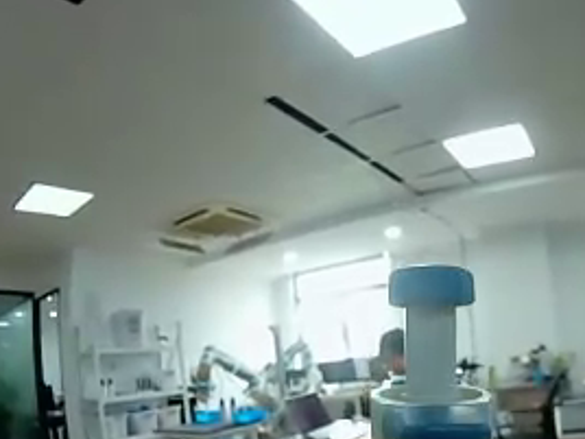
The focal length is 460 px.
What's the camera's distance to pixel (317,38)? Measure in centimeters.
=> 218.3 centimeters
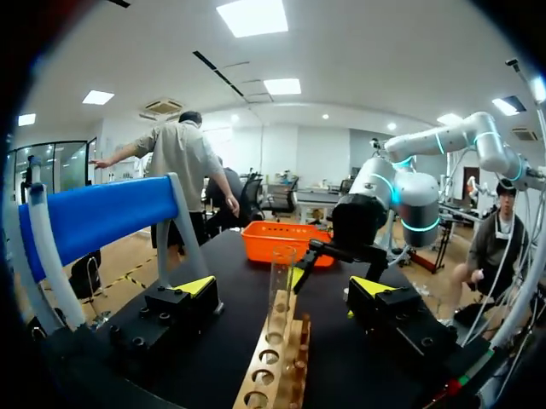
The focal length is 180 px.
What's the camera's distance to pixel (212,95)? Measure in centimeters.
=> 281.7 centimeters
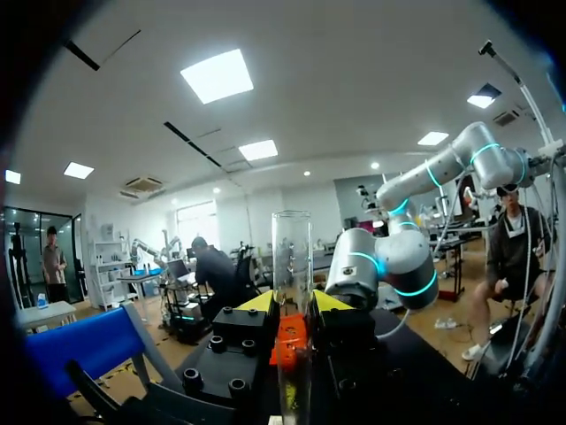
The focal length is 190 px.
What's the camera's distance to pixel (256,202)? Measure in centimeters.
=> 536.5 centimeters
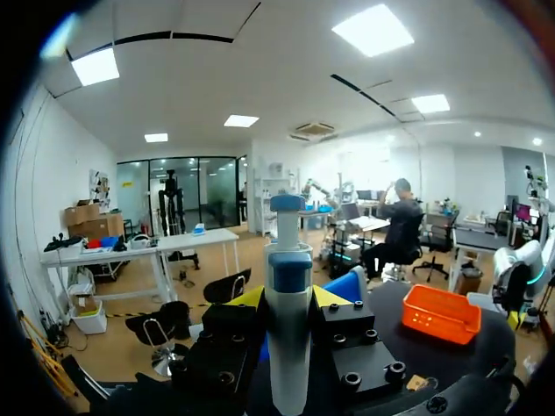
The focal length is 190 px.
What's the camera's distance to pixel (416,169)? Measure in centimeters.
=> 401.4 centimeters
